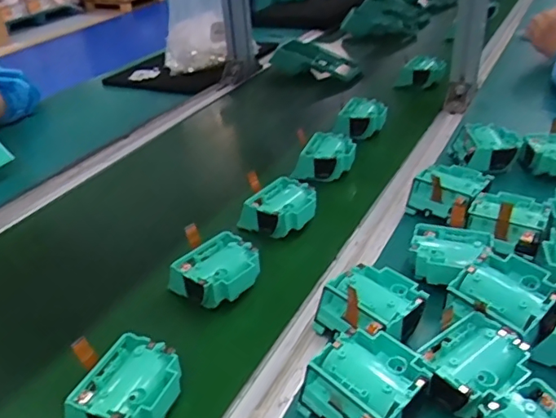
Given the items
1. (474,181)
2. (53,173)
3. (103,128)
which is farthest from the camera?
(103,128)

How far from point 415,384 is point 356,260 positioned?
8.37 inches

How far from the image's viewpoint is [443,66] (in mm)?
955

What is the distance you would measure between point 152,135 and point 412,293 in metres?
0.58

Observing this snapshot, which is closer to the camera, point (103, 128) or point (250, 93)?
point (103, 128)

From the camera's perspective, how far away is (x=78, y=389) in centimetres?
39.8

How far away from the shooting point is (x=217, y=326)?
0.54 m

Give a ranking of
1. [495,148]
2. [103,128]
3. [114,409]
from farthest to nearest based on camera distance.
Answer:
[103,128]
[495,148]
[114,409]

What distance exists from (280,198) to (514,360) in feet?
1.00

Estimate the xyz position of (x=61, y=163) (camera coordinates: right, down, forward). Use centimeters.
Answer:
(-34.0, -7.1, 83.0)

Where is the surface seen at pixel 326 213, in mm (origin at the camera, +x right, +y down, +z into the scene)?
(66, 6, 719)

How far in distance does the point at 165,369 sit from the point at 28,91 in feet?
2.52

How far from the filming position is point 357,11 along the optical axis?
1.41 metres

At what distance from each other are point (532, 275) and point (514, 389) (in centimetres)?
11.3

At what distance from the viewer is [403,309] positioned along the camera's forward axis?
0.44m

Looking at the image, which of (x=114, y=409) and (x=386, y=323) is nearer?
(x=114, y=409)

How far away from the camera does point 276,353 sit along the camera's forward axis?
1.522 feet

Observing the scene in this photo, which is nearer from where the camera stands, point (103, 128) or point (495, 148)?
point (495, 148)

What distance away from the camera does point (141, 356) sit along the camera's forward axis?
1.377ft

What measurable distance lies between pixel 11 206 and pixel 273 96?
57.9cm

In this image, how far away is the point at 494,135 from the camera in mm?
696

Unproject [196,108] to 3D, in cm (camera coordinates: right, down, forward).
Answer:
(-15.6, -19.4, 101.8)

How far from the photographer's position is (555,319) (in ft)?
1.48
